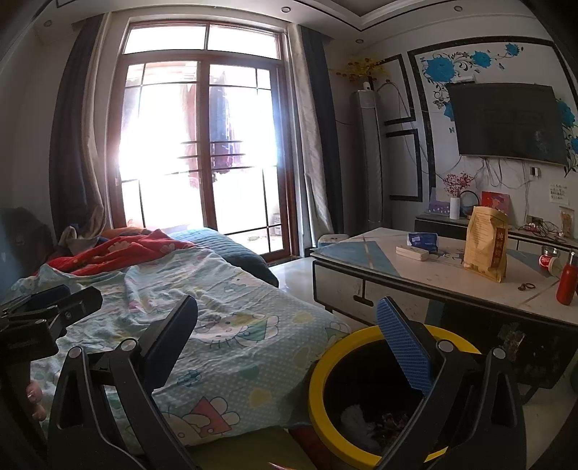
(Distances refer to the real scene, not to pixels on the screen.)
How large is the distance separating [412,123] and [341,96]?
2.846ft

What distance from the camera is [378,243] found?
1118 millimetres

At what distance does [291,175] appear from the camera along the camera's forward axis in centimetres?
218.6

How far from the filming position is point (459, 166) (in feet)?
5.237

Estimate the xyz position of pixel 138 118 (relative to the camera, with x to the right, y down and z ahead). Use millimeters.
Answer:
(-1249, -994, 1346)

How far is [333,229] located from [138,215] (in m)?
1.832

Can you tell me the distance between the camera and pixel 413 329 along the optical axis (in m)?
0.076

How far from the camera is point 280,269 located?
2.088 meters

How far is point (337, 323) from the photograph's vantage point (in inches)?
12.88

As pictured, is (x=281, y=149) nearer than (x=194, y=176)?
No

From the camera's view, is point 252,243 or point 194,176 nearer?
point 194,176

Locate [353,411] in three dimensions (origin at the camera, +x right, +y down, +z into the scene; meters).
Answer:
(0.121, 0.315, 0.298)

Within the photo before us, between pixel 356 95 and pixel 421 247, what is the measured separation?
6.410ft

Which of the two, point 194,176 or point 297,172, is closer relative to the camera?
point 194,176

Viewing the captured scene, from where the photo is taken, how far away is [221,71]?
5.401 feet

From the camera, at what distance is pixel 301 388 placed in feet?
0.800

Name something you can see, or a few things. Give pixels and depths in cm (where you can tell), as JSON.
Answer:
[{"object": "white crumpled wad", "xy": [356, 421], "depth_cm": 28.2}, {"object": "red bottle", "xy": [566, 282]}, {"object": "white remote-like bar", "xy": [412, 252], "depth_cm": 85.3}, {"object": "dark television", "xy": [506, 123]}, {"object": "gold paper bag", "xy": [486, 248]}, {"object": "low table", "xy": [434, 282], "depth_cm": 62.1}]

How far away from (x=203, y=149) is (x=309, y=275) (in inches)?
56.30
